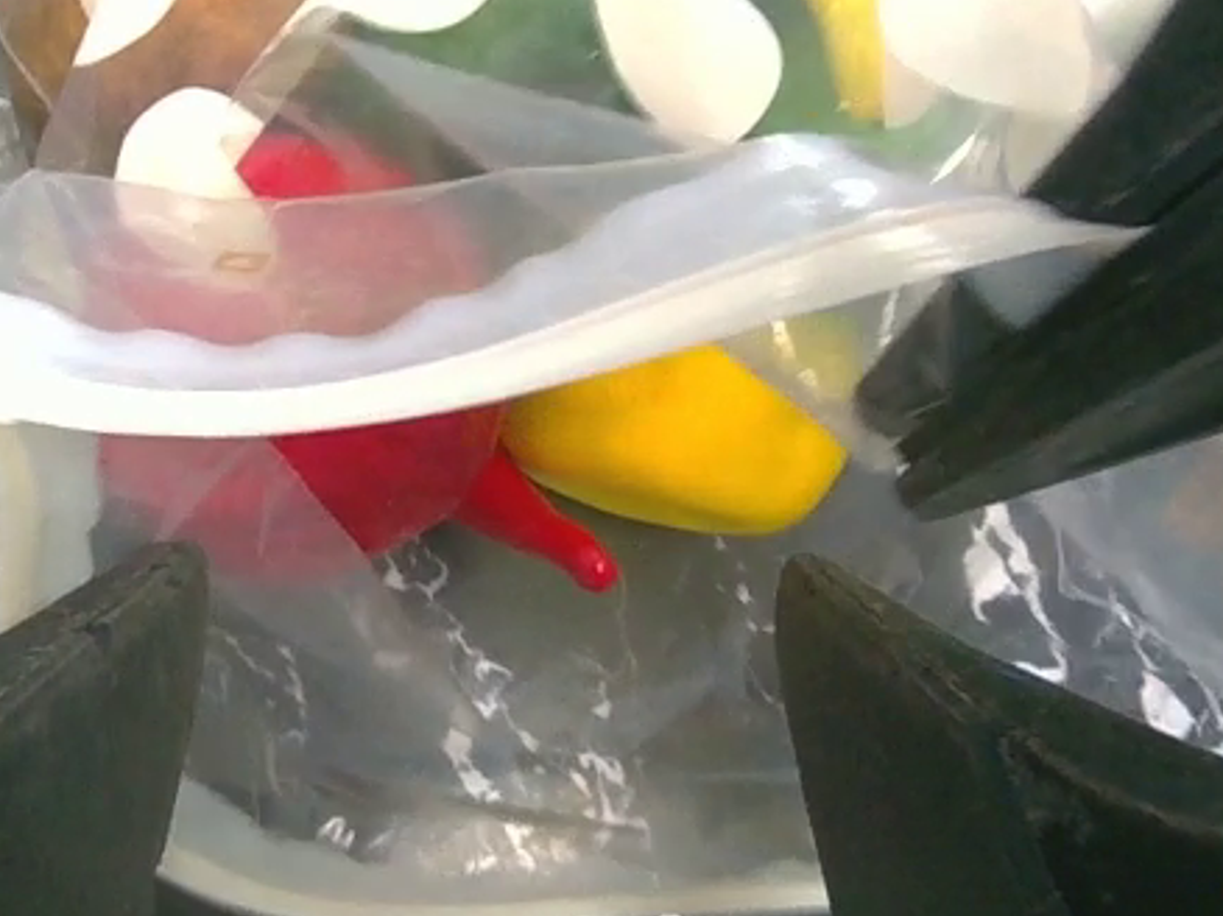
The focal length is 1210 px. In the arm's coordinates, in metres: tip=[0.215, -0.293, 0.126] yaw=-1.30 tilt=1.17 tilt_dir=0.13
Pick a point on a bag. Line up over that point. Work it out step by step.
Bag: pixel (540, 82)
Going straight down, the gripper lands at: (328, 656)
Offset right in the picture ~ -0.005 m (as if seen from straight overhead; perspective puts the point's pixel right of the landing spot)
Offset up in the picture ~ 0.048 m
Picture right, in the arm's axes = (cos(yaw), sin(yaw)) = (cos(-1.30), sin(-1.30)) = (0.267, -0.964)
Picture up, in the arm's axes = (-sin(yaw), cos(yaw)) = (0.964, 0.267)
Move = offset right * picture right + offset up * picture up = -0.005 * (0.267, -0.964) + 0.048 * (0.964, 0.267) = (0.045, 0.018) m
New position = tip + move = (0.215, -0.293) + (0.045, 0.018) = (0.260, -0.275) m
Distance to move = sqrt(0.045**2 + 0.018**2) = 0.048 m
Lined up before the move (within 0.02 m)? 0.048 >= 0.02, so no
